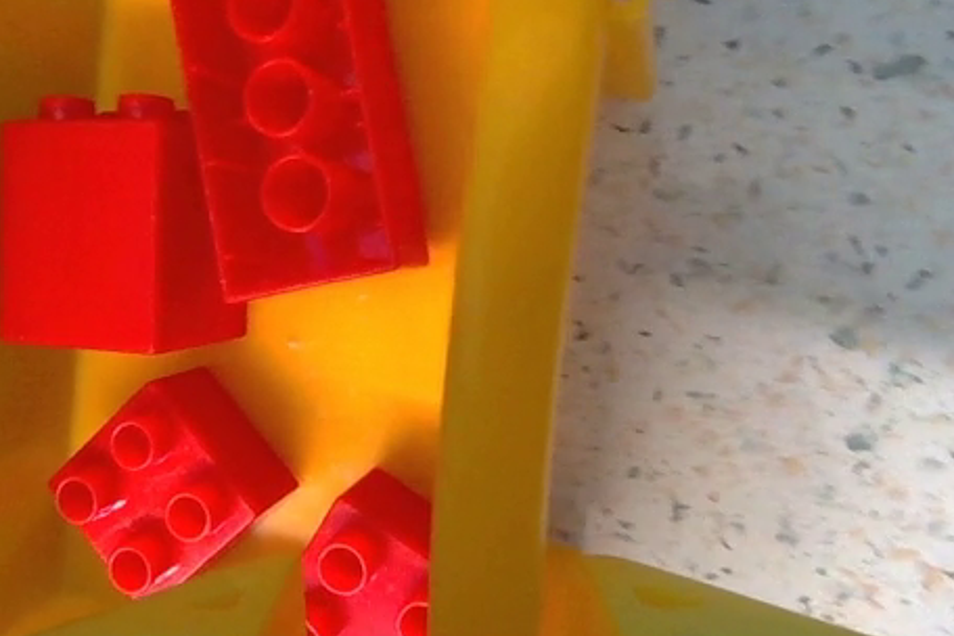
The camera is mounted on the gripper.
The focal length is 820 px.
fingertip approach offset of the red bricks at (283, 95) ... 6.5 cm.
left/right shift for the red bricks at (283, 95) ... 2.4 cm to the left.
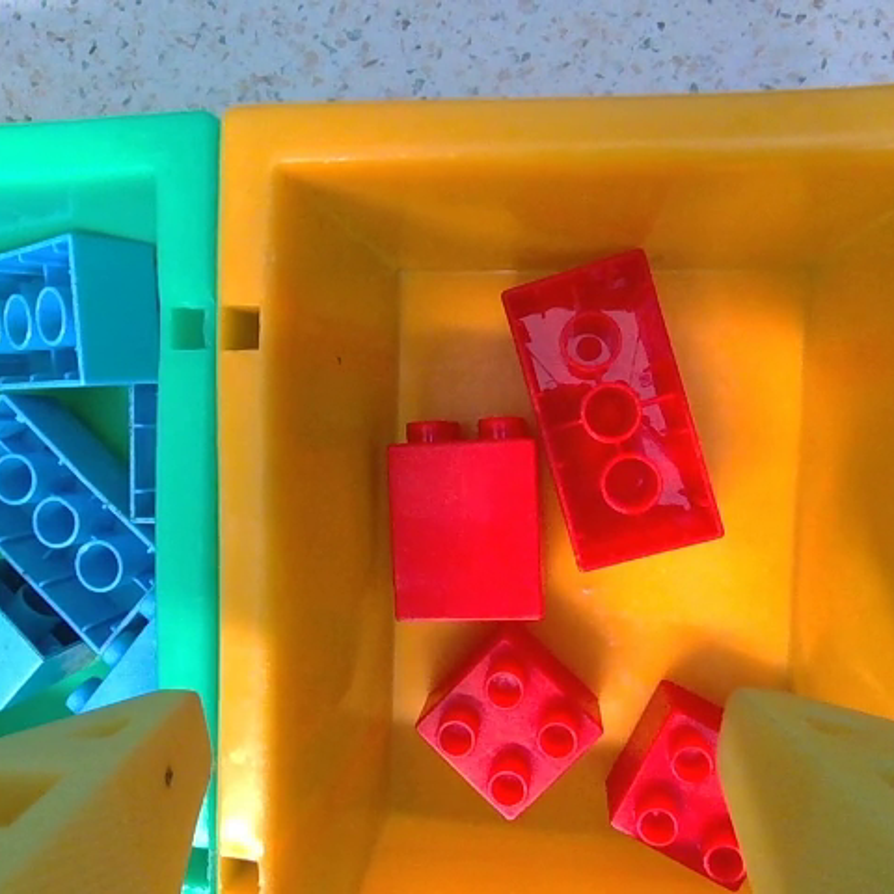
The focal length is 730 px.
fingertip approach offset of the orange bin at (596, 168) ... 5.0 cm.
left/right shift for the orange bin at (596, 168) ... 2.0 cm to the right.
